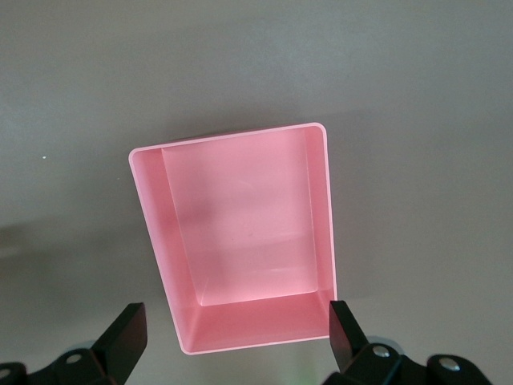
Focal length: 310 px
- What's the approach-axis offset to the pink bin at (236,204) from the fingertips?
- The gripper's remaining advance to be level with the pink bin at (236,204) is 33.8 cm.
- How far above or below the gripper's pointing line does the pink bin at (236,204) sit in the in-hand camera?
- Aligning the fingers with the pink bin at (236,204), as seen in the wrist camera, takes a vertical move of 0.4 cm up.
- Is the pink bin at (236,204) sitting left or right of the fingertips?
- Measured against the claw, the pink bin at (236,204) lies left.
